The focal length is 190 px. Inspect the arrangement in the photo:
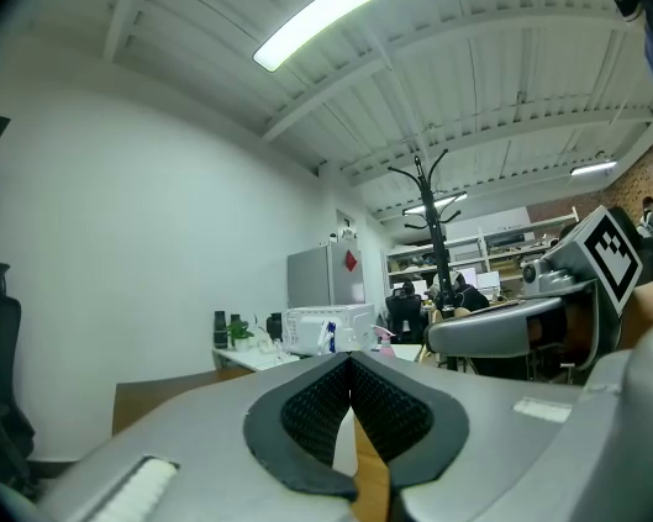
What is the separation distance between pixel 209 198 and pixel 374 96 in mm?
1682

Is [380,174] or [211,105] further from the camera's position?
[380,174]

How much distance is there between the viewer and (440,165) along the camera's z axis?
2201mm

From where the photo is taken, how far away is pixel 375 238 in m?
3.37

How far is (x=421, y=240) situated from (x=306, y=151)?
2.92m

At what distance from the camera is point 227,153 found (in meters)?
1.33

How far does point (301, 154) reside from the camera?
207.9 centimetres

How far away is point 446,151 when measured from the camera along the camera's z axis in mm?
683

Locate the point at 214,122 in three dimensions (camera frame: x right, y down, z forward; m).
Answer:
(-0.965, -1.147, 1.229)

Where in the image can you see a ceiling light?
(337, 4)

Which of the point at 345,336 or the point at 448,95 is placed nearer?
the point at 345,336

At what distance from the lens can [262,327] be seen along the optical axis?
1.39m

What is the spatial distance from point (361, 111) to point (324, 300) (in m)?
1.82

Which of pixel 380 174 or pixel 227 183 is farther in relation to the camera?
pixel 380 174

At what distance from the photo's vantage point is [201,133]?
1.15m

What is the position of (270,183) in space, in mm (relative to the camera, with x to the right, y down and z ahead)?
(-540, -742, 1682)

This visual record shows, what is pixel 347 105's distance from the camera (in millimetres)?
1450

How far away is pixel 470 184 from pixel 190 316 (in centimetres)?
404.9
